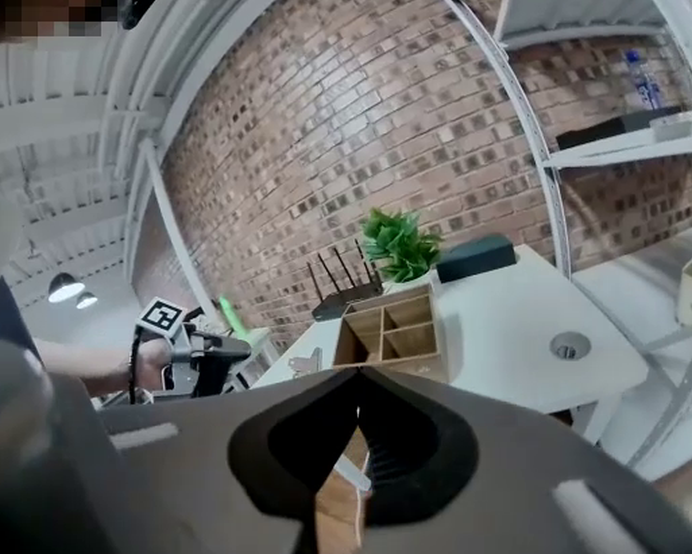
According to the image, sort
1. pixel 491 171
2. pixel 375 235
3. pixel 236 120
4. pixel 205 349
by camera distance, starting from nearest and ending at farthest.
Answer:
pixel 205 349 < pixel 375 235 < pixel 491 171 < pixel 236 120

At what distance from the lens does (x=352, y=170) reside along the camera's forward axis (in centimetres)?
73.8

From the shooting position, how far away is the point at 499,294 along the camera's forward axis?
1.324 feet

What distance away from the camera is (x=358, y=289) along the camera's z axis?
78.9cm

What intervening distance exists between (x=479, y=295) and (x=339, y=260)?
616mm

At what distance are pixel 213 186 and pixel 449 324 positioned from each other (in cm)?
145.2

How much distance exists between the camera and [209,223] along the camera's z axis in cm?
127.7

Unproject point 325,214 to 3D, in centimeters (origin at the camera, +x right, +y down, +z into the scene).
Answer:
(-9.0, -27.0, 86.7)

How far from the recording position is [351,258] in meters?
0.89

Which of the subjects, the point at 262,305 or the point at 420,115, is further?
the point at 262,305

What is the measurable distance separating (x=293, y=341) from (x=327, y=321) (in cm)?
71.2

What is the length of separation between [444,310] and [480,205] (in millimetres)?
407

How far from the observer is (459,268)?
55.9 cm

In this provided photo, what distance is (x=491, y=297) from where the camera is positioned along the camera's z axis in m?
0.41

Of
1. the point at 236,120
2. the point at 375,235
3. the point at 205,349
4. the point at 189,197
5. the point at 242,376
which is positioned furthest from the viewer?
the point at 242,376

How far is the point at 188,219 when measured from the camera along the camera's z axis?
141.1 cm

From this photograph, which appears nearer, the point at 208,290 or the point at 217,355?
the point at 217,355

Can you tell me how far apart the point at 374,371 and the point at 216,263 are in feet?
5.42

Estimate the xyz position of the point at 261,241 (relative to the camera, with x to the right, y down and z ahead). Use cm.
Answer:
(-47.9, -19.4, 110.5)

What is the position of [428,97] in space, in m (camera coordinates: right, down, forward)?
(0.265, -0.605, 0.513)

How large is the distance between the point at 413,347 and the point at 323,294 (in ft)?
2.47

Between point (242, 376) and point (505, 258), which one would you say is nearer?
point (505, 258)

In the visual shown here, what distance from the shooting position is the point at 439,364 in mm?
270
